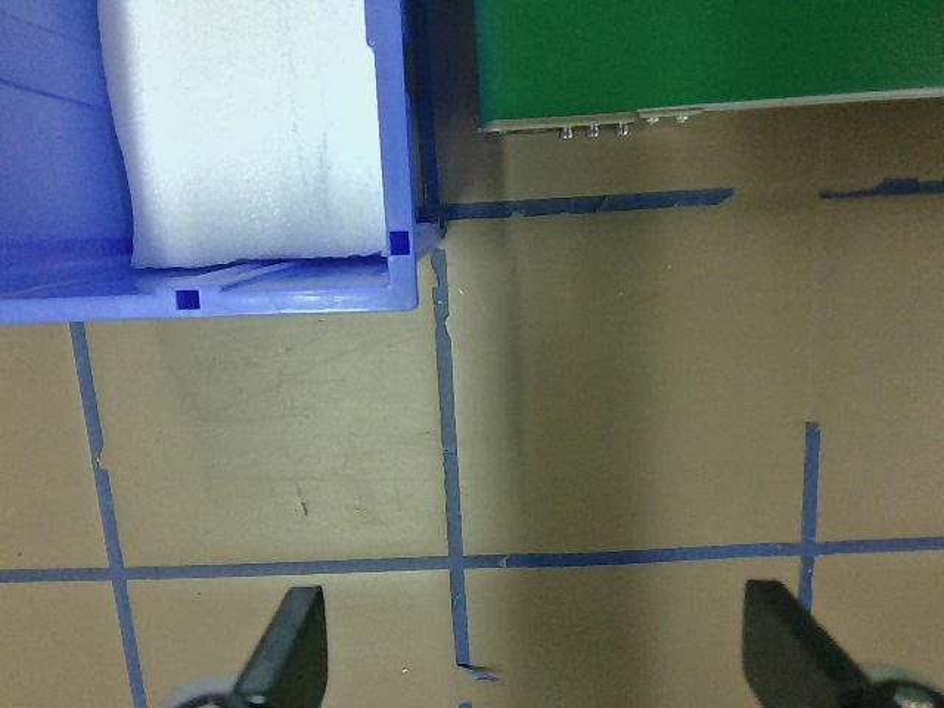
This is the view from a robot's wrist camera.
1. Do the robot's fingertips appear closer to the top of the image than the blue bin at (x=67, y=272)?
No.
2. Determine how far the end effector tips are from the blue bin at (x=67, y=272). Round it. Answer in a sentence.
The Euclidean distance from the gripper fingertips to the blue bin is 0.31m.
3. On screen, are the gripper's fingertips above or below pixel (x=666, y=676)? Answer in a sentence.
In the frame, the gripper's fingertips are above pixel (x=666, y=676).
